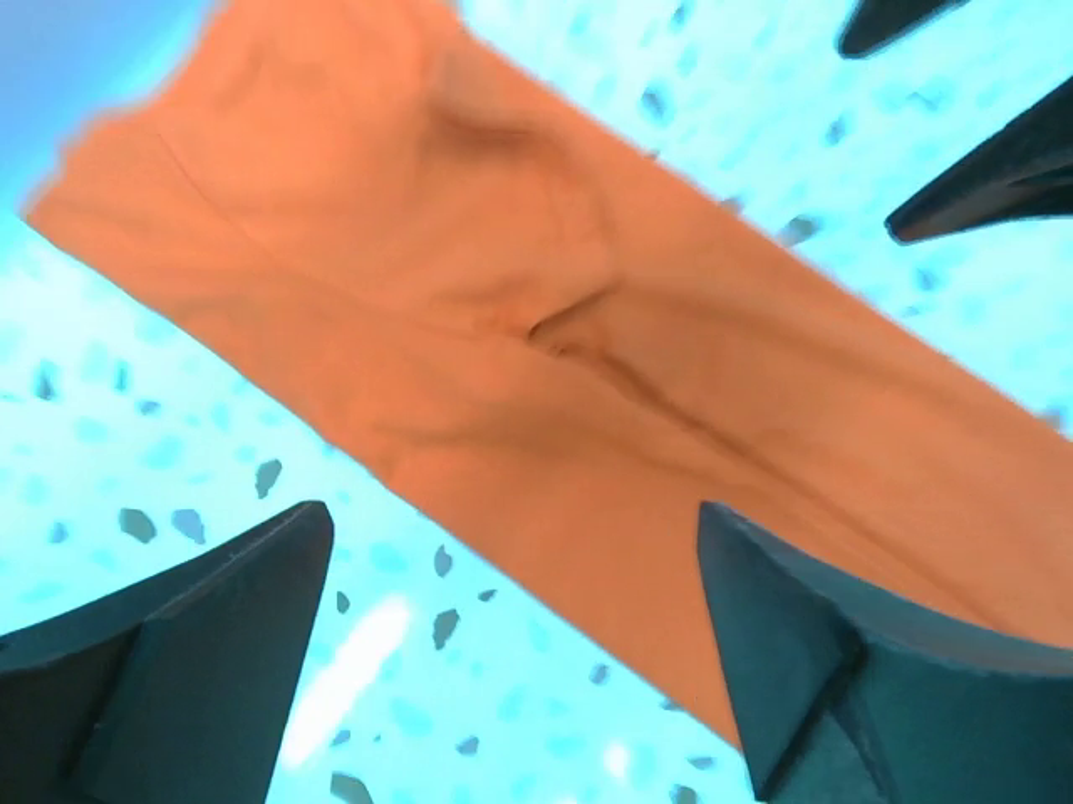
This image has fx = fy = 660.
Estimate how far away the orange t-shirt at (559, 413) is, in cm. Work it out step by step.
Real size: about 21.1 cm
Endpoints: (468, 544), (709, 201)
Size in pixels = sqrt((709 - 468)^2 + (544 - 201)^2) = 419 px
Depth = focal length * real size / size in pixels = 660 * 21.1 / 419 = 33.2 cm
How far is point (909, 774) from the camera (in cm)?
6.5
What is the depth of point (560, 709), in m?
0.29
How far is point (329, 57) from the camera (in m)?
0.34
